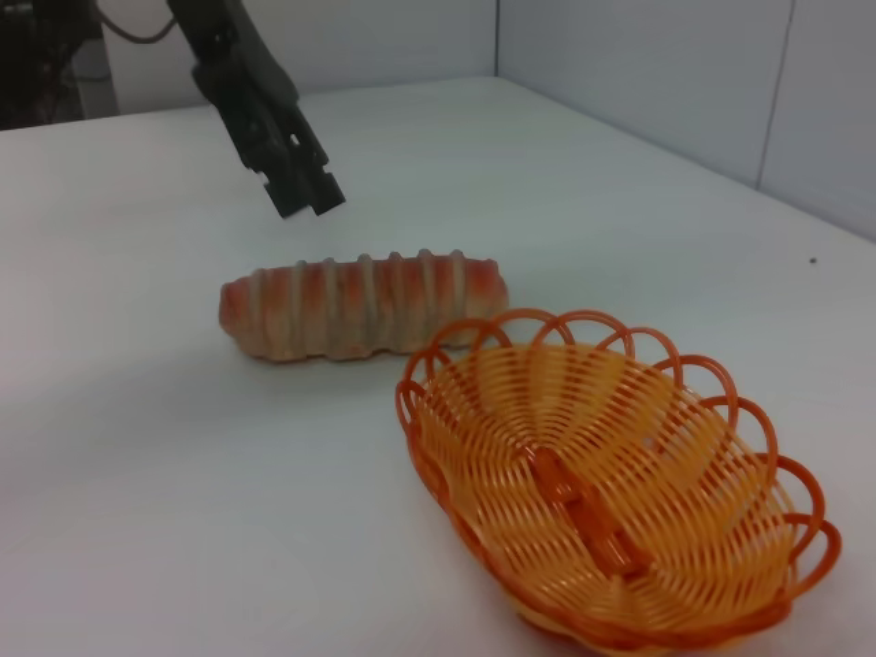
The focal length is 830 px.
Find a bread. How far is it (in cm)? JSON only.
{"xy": [363, 305], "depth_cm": 40.3}
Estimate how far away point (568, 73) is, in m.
0.822
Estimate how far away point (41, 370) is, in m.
0.409
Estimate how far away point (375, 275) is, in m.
0.413
